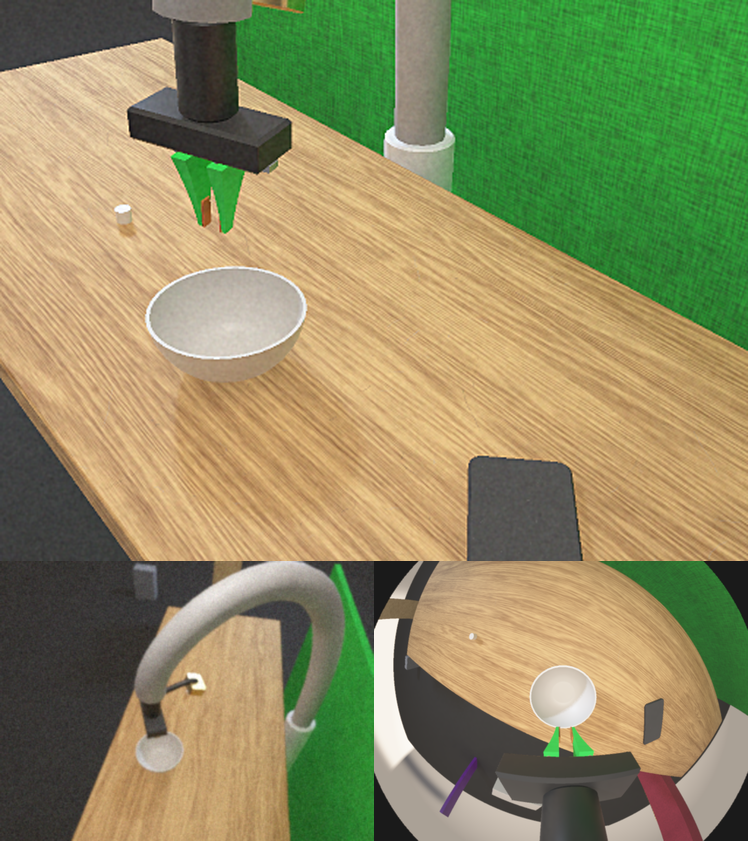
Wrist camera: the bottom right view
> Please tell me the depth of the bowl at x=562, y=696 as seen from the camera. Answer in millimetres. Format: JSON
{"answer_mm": 291}
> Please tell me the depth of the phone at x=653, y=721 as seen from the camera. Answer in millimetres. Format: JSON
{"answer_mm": 304}
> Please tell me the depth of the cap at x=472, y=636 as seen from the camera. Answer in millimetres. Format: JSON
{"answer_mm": 229}
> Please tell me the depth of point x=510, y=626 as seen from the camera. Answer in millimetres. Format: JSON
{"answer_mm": 238}
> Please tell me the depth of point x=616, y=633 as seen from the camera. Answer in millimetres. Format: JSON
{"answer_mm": 236}
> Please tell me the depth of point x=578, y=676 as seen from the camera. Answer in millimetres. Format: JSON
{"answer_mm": 255}
